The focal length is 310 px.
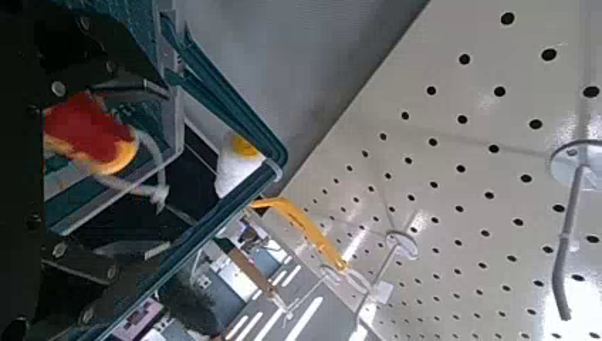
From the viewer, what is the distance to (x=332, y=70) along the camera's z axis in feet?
0.942

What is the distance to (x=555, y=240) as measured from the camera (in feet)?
0.714

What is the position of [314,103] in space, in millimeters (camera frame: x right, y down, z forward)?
(12, -75, 325)

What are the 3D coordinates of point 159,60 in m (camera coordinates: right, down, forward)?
(-0.108, -0.086, 0.231)

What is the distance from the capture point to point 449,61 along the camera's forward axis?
0.193 m

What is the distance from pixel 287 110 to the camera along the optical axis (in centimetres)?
35.7

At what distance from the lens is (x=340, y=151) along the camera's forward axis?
0.300m

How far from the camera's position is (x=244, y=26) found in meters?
0.322

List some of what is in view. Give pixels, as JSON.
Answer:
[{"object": "red handle", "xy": [85, 131]}]

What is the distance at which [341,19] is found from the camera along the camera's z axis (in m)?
0.253

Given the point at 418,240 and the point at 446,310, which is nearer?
the point at 418,240

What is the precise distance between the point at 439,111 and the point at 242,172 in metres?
0.160

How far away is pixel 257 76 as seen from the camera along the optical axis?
1.163 ft

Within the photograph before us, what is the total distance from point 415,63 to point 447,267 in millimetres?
203

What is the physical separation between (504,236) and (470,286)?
8.2 centimetres

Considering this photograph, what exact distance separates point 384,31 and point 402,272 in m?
0.256

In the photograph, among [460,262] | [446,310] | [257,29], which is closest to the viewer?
[460,262]

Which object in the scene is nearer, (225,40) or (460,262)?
(460,262)
